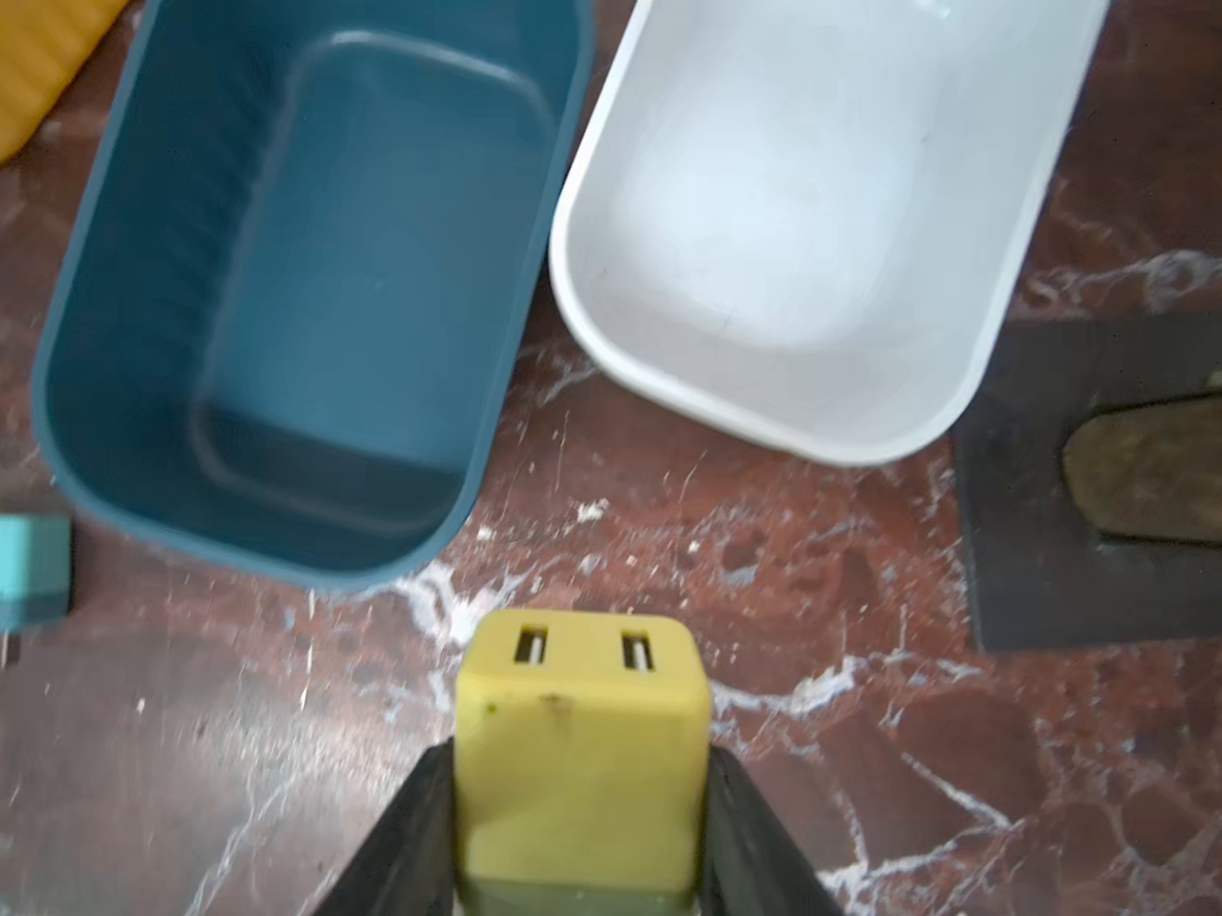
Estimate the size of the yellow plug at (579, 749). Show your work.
Actual size ≈ 3.9 cm
Edges: (455, 742), (707, 758)
Apparent size = √((707 - 455)² + (758 - 742)²) = 253 px
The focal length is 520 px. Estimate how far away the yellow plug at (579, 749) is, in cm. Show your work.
Distance from the camera = focal length × actual size / apparent size = 520 × 3.9 / 253 = 8.0 cm
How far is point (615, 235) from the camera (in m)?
0.252
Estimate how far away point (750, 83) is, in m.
0.258
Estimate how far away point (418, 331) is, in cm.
25.0
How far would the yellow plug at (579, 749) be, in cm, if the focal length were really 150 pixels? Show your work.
Distance from the camera = focal length × actual size / apparent size = 150 × 3.9 / 253 = 2.3 cm
